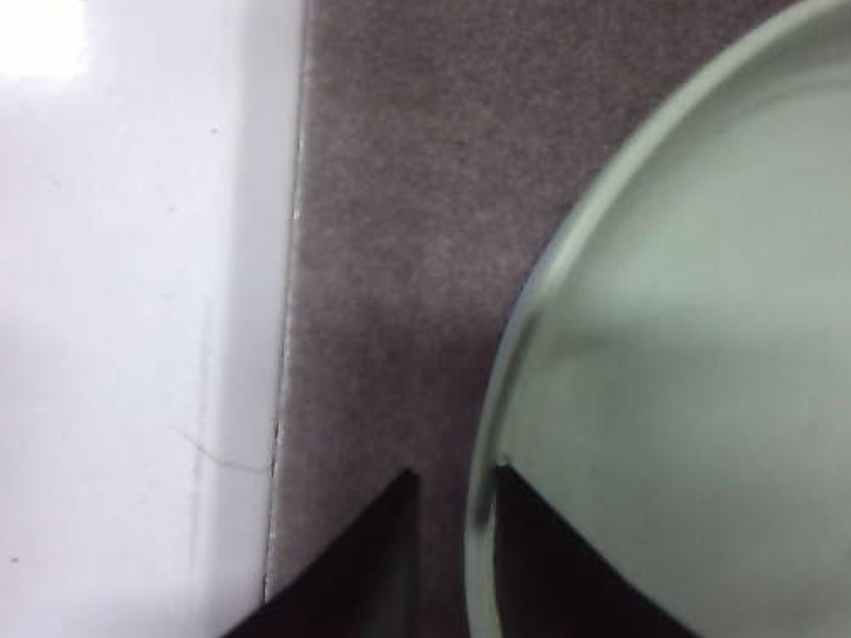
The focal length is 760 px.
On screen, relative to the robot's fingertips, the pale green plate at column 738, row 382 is higher.
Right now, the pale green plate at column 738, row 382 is 7.5 cm from the gripper tips.
